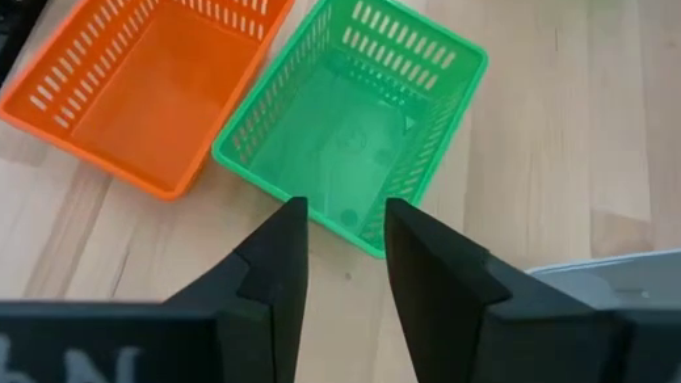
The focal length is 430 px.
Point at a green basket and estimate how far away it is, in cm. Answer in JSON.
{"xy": [336, 134], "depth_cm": 30.3}
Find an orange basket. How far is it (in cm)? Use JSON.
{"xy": [129, 88], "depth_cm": 29.6}
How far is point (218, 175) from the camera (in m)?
0.283
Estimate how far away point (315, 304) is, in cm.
26.2
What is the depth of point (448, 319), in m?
0.069
